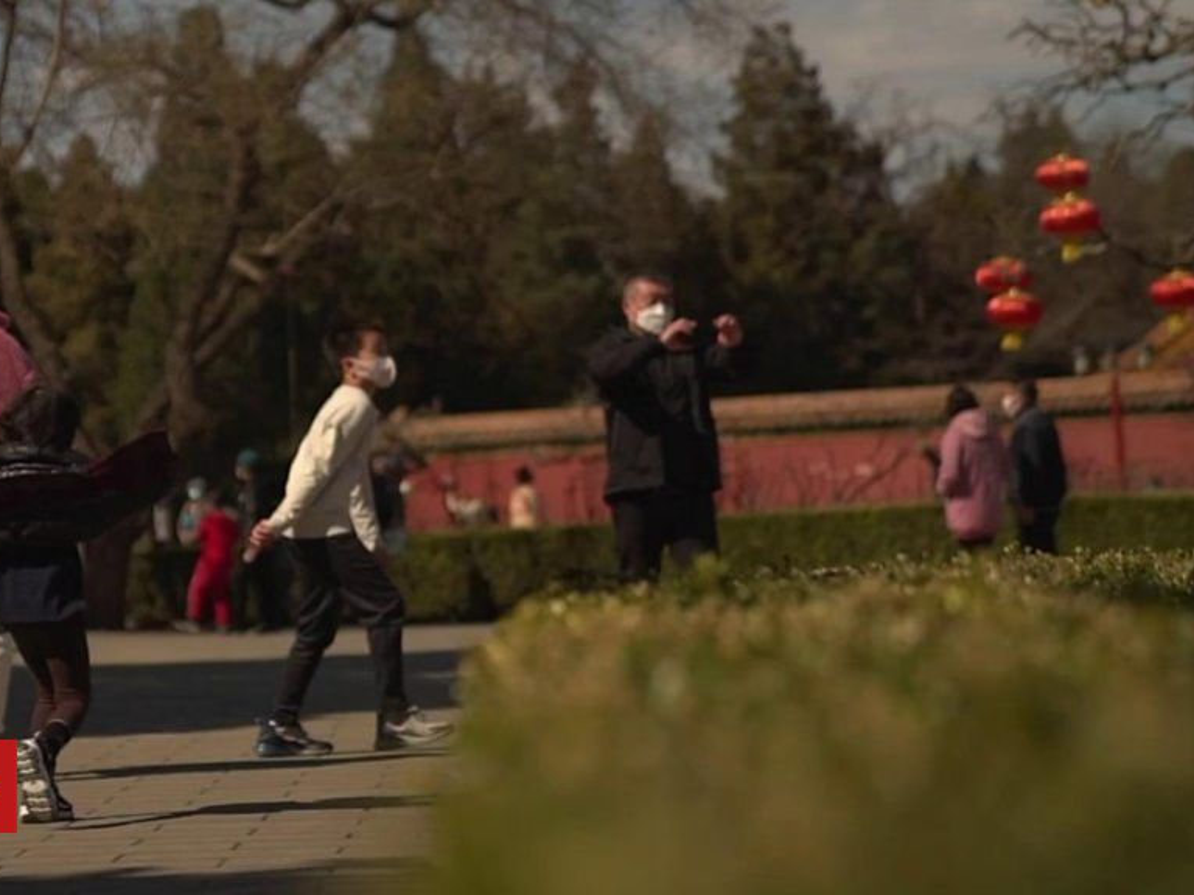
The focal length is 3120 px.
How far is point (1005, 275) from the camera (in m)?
20.98
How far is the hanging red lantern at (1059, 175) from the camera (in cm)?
1928.1
